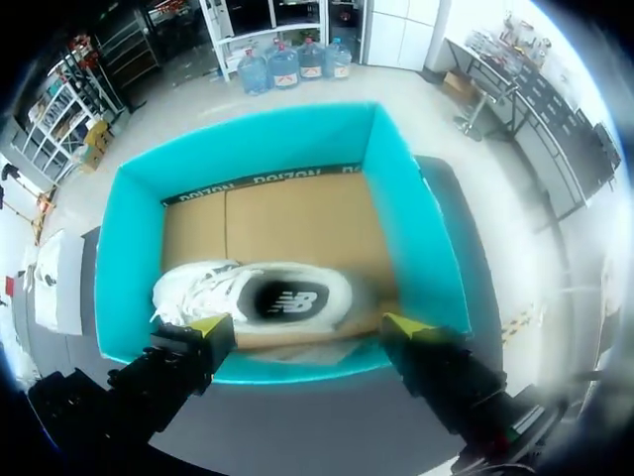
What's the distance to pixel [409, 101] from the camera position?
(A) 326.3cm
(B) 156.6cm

B

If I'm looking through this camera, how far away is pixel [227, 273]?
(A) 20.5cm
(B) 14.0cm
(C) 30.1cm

A

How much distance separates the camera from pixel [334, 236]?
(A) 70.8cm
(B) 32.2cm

B

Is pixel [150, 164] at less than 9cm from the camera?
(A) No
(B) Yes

A

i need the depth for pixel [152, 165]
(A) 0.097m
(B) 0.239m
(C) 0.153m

B

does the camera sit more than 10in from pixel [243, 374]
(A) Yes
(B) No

B

